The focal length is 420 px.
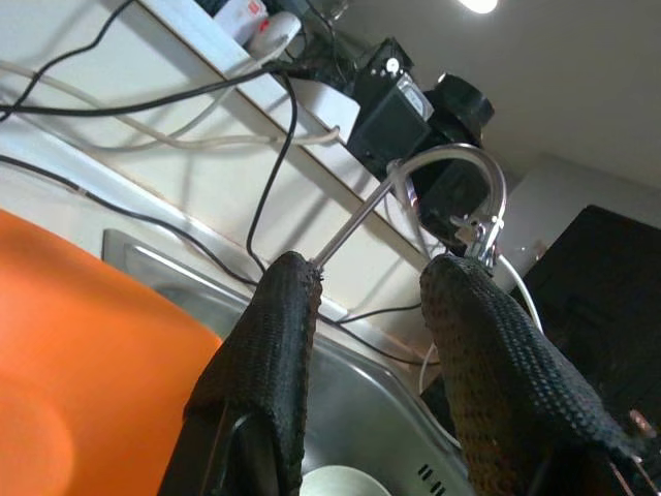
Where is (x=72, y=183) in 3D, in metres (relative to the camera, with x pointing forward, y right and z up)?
(0.418, -0.263, 0.070)

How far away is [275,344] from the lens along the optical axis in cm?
6.7

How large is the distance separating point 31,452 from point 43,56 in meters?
0.362

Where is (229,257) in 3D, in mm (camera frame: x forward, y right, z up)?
(570, -141, -8)

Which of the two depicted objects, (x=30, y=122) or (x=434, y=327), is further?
(x=30, y=122)

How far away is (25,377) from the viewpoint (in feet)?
0.696

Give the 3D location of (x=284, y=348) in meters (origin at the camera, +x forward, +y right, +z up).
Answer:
(0.067, -0.008, -0.016)

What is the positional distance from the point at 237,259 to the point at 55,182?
23.2 cm

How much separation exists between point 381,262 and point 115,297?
0.523m

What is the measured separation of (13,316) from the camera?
209 mm

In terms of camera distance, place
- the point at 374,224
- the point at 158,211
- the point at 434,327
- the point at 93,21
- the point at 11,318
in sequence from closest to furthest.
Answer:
1. the point at 434,327
2. the point at 11,318
3. the point at 93,21
4. the point at 158,211
5. the point at 374,224

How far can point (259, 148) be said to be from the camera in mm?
525

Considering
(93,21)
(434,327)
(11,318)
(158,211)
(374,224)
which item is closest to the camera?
(434,327)

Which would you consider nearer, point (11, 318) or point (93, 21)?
point (11, 318)

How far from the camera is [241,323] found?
74 mm

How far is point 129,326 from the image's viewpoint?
0.234m

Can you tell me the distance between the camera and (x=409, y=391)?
0.703 m

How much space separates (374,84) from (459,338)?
2.257ft

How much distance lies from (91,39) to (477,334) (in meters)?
0.467

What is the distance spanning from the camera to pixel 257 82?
17.85 inches

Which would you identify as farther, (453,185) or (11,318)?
(453,185)

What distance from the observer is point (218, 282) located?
50.6cm

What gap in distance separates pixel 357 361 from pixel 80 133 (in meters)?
0.483
